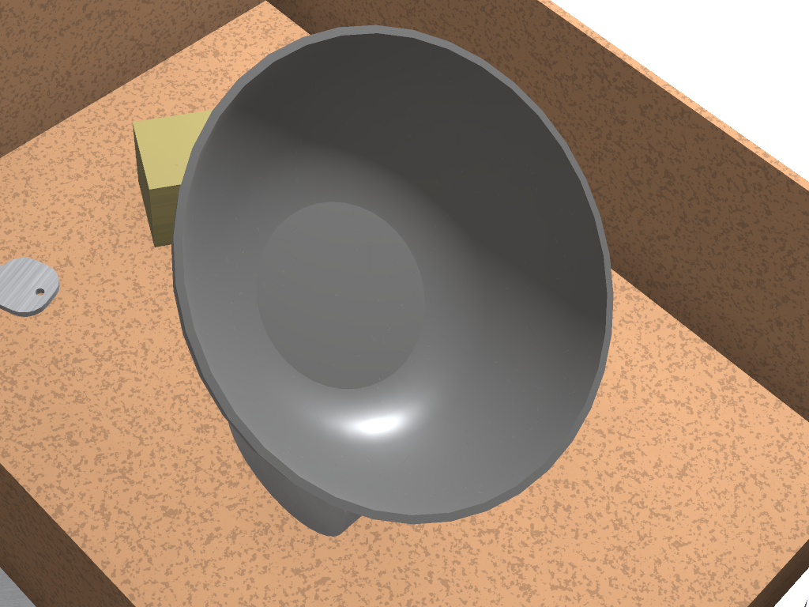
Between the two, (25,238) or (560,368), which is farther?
(25,238)

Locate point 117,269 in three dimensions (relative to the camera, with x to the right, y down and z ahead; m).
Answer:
(-0.130, -0.015, 0.639)

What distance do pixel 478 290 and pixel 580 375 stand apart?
2.20 inches

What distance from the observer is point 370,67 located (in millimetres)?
511

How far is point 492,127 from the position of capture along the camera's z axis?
1.751ft

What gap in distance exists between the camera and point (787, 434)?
618mm

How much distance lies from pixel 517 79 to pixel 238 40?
171mm

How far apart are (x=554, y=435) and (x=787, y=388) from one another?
160 millimetres

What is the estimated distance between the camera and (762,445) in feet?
2.013

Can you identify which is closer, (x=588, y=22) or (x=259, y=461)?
(x=259, y=461)

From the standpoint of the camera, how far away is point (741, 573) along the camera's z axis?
1.891 feet

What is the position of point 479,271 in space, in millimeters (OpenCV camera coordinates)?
(29, -13, 551)

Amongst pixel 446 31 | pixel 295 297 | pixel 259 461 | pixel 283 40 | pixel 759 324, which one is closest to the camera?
pixel 295 297

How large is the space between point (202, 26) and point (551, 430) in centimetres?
32.4

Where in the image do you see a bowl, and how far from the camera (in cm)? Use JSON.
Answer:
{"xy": [392, 274], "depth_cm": 54.1}

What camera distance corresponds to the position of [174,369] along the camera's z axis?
24.02 inches

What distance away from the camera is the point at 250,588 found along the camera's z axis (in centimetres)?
55.4

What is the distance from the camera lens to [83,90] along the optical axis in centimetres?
68.5
